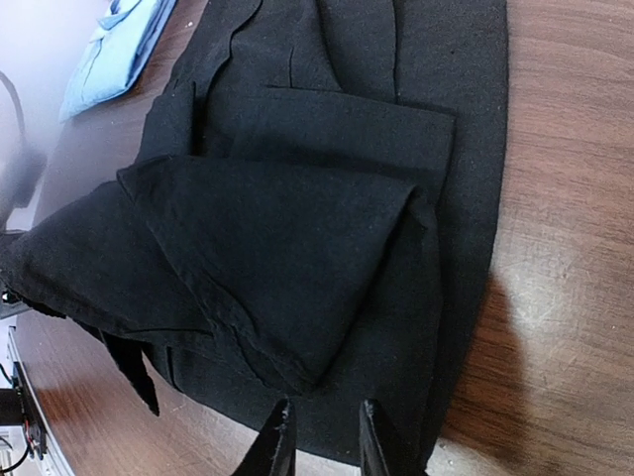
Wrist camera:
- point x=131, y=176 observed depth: 4 in
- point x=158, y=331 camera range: 5 in
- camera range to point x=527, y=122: 5 in
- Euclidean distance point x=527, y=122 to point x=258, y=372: 6 in
